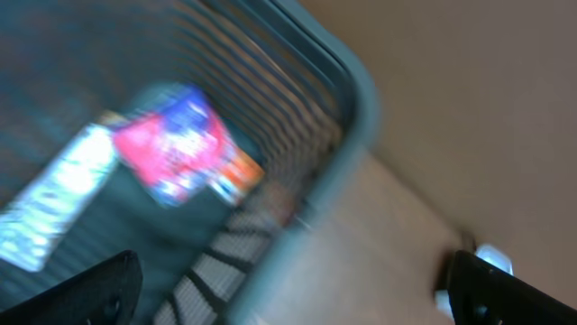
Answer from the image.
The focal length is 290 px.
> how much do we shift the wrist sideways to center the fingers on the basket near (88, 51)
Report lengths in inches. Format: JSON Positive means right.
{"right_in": -8.7}
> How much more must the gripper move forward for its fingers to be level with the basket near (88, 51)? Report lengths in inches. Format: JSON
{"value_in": 10.6}
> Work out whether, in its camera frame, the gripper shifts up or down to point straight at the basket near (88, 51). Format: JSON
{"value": "up"}
